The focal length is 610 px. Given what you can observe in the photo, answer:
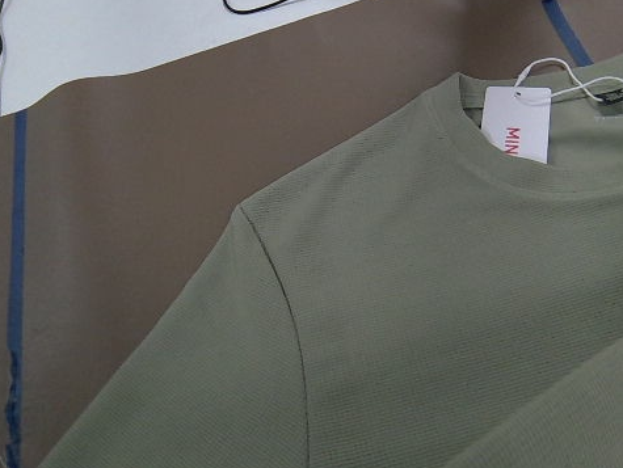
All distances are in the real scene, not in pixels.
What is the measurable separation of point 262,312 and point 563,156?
0.663ft

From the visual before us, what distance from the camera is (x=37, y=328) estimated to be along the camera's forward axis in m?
0.382

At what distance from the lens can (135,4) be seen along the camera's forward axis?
67.4cm

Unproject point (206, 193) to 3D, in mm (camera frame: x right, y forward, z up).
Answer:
(-70, 403, 27)

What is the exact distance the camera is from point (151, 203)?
408 mm

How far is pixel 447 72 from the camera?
16.12 inches

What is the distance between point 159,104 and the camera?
44.9 cm

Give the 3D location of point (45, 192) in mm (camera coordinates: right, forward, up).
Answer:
(-188, 432, 30)

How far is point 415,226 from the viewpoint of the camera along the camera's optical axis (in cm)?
35.9

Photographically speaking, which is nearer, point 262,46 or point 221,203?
point 221,203

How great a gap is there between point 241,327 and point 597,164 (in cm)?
23.0

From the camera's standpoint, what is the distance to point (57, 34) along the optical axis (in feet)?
2.208

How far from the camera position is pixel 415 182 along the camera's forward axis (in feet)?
1.222

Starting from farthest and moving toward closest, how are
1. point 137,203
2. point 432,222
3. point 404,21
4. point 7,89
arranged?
point 7,89
point 404,21
point 137,203
point 432,222

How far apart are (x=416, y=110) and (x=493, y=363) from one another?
171mm

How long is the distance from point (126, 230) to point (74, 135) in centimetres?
10.2

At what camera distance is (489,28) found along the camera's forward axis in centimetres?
41.9

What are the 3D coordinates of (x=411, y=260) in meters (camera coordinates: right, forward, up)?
(0.058, 0.350, -0.015)

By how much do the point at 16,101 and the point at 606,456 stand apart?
2.082ft

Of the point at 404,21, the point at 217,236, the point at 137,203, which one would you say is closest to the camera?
the point at 217,236

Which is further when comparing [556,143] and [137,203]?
[137,203]

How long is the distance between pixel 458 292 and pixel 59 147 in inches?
12.03

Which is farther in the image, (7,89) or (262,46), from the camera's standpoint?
(7,89)
